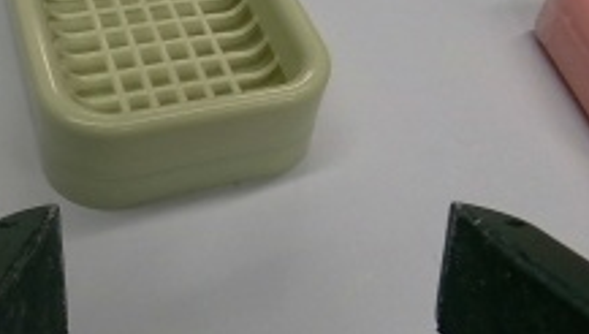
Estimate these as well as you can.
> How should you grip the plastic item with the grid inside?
Gently, by its outer walls
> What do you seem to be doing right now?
Possibly reaching to pick something up
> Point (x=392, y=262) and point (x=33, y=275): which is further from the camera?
point (x=392, y=262)
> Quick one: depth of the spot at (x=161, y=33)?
around 19.4 centimeters
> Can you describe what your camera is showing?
A pale green plastic container with a grid inside sits on a white surface, with part of a pink object at the right edge and two dark gripper fingers in the foreground.
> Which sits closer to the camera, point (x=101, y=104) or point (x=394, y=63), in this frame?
point (x=101, y=104)
